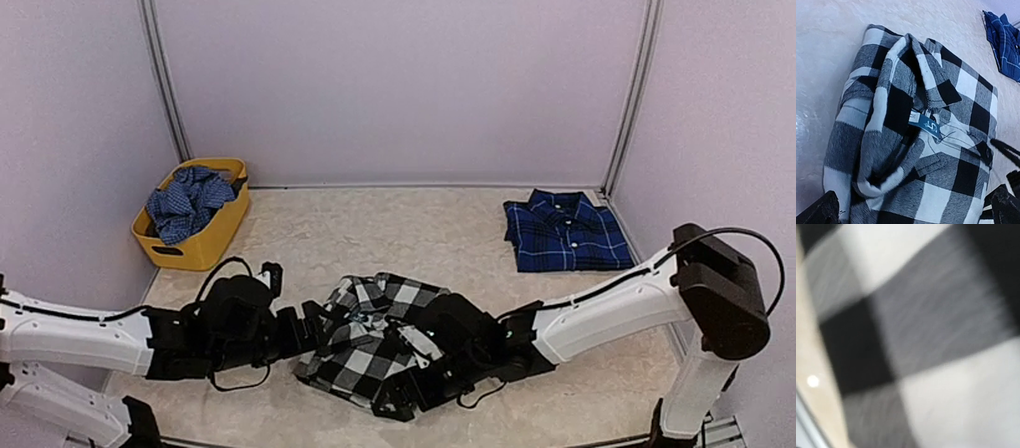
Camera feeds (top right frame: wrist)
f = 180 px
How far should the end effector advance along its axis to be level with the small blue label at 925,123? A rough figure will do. 10 cm
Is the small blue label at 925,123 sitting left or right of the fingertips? right
